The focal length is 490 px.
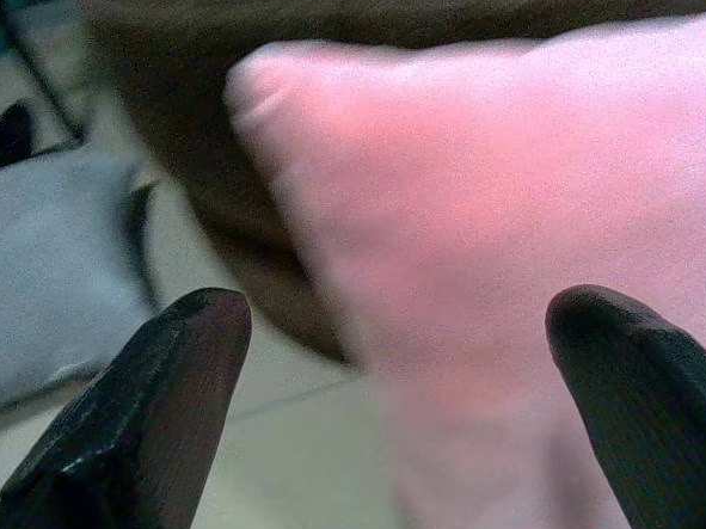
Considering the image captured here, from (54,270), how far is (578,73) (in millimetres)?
565

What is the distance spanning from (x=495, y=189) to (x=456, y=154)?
0.017 metres

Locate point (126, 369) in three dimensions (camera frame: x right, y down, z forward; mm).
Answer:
(-32, 15, 69)

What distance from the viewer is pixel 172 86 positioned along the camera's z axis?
26.1 cm

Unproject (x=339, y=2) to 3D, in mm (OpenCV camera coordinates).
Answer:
(-5, -108, 200)

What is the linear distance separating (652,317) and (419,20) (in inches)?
6.15

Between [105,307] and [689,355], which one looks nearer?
[689,355]

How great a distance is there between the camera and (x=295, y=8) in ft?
0.679

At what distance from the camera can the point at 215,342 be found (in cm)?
8.6

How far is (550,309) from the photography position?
4.28 inches

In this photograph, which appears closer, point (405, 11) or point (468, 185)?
point (468, 185)

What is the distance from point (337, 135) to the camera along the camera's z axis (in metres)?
0.168

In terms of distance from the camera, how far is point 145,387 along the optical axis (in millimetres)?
66

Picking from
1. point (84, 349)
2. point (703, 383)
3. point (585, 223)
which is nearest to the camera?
point (703, 383)

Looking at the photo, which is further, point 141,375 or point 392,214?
point 392,214

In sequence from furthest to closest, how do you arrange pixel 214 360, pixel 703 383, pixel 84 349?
1. pixel 84 349
2. pixel 214 360
3. pixel 703 383

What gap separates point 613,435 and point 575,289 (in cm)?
3.2

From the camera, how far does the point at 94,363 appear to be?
515 mm

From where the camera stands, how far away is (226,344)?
0.306ft

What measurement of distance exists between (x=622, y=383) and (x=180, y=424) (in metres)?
0.069

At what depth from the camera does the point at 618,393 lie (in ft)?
0.259

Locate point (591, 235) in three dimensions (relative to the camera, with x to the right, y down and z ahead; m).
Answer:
(0.074, -0.009, 0.150)

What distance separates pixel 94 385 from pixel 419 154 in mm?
122
